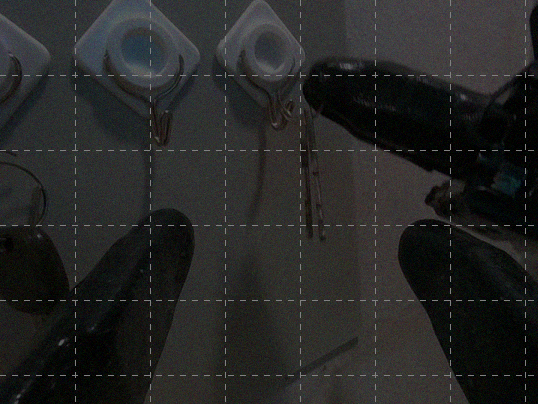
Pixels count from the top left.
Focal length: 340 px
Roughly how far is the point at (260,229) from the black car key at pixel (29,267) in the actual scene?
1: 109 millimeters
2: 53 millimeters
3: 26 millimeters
1: 109 millimeters
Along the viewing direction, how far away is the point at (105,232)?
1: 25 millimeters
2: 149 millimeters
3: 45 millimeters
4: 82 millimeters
2: 149 millimeters
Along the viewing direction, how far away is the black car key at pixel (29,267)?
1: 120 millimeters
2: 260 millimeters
1: 120 millimeters
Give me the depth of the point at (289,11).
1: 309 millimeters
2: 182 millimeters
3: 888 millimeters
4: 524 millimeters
2: 182 millimeters
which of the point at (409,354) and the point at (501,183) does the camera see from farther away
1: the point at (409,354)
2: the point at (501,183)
1: the point at (409,354)
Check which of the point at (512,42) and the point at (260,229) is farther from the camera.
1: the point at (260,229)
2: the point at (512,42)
2: the point at (512,42)
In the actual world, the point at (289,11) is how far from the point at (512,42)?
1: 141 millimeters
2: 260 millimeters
2: 260 millimeters
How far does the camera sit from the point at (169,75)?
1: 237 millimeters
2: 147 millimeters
2: 147 millimeters
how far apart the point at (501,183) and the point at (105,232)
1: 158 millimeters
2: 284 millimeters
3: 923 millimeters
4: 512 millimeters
1: 158 millimeters
